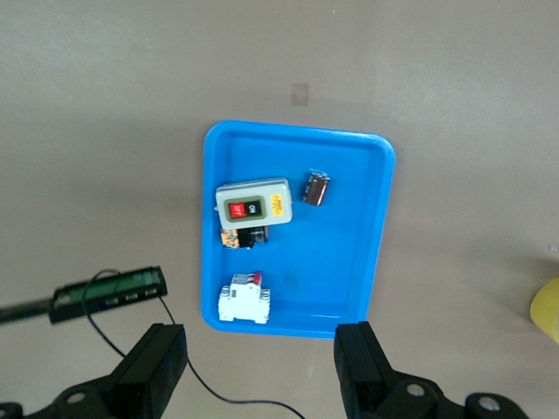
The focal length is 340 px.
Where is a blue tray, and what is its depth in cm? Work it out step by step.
Pixel: (317, 261)
Edges: (202, 223), (380, 240)
Apparent size = sqrt((380 - 202)**2 + (240 - 223)**2) = 179 px
Actual size ~ 26.2 cm
Depth = focal length * actual size / apparent size = 340 * 26.2 / 179 = 49.8 cm
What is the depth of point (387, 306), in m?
0.567
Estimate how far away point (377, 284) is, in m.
0.554
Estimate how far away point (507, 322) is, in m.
0.576
